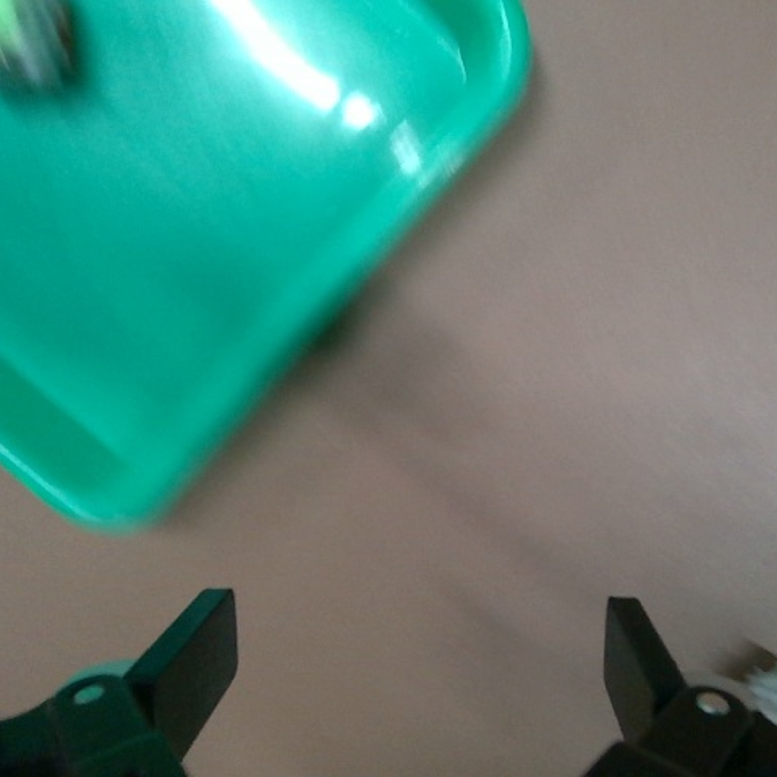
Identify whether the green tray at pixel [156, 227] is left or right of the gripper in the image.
For the green tray at pixel [156, 227], it's left.
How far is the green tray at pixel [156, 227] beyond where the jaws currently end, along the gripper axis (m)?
0.087 m in the pointing direction.
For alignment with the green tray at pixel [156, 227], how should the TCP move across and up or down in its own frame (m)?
Shift 0.108 m left and 0.120 m up.
